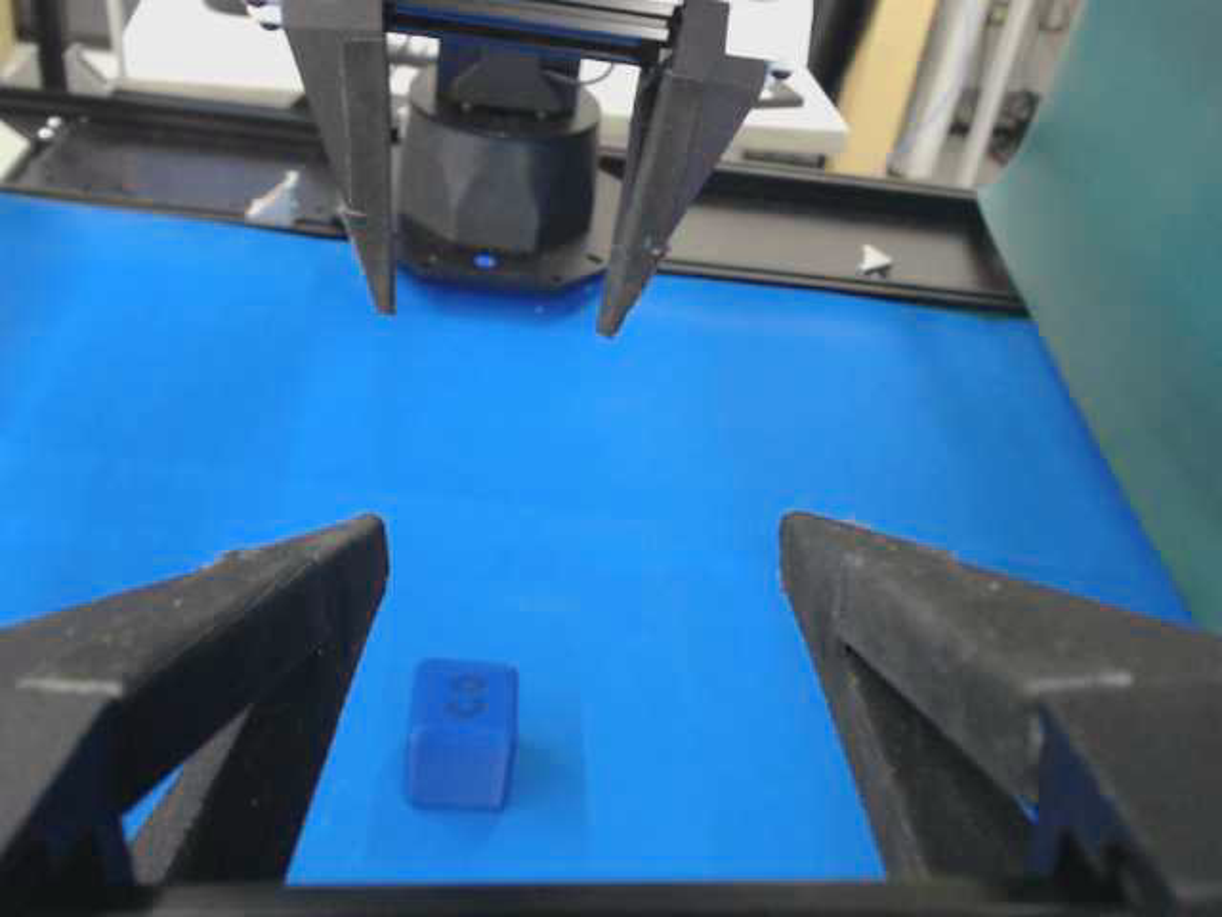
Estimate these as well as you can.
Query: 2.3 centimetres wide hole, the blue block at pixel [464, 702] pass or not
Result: No
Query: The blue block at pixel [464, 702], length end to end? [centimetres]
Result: 5.1 centimetres
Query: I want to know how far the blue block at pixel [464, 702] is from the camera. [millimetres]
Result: 437 millimetres
